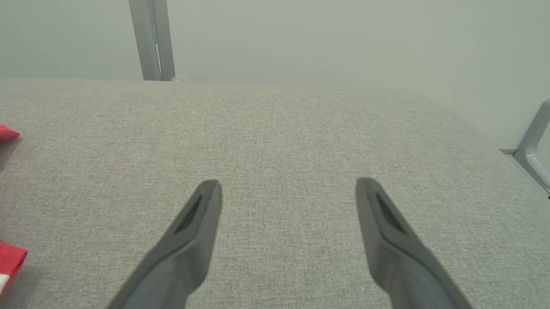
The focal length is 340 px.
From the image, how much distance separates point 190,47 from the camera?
730 millimetres

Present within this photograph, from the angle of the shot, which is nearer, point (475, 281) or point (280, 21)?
point (475, 281)

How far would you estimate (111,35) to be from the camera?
2.288 ft

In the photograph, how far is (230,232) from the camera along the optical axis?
0.801 ft

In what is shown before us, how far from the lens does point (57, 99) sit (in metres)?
0.39

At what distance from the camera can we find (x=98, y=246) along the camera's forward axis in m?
0.23

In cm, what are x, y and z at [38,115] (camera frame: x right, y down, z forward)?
(-25.0, -4.1, 35.2)

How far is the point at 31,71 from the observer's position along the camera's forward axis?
72.1cm

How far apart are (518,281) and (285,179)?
0.626 feet

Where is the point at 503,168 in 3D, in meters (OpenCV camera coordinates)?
(0.241, 0.015, 0.352)

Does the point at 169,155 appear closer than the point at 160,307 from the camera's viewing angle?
No

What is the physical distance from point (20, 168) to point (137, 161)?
3.74 inches

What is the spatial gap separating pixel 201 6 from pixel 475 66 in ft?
2.11

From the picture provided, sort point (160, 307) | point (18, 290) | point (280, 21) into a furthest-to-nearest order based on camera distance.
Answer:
1. point (280, 21)
2. point (18, 290)
3. point (160, 307)

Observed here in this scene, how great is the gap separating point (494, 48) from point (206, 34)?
25.88 inches

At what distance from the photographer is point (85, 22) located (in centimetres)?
67.7

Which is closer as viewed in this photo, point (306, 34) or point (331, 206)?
point (331, 206)

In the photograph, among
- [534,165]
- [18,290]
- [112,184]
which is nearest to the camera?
[18,290]

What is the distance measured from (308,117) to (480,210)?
197mm

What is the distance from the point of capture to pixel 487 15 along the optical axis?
28.81 inches

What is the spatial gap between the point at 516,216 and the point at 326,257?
18.6 centimetres

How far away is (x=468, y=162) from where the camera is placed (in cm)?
35.2

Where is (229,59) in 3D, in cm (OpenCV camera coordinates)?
(-10.1, -21.0, 75.1)
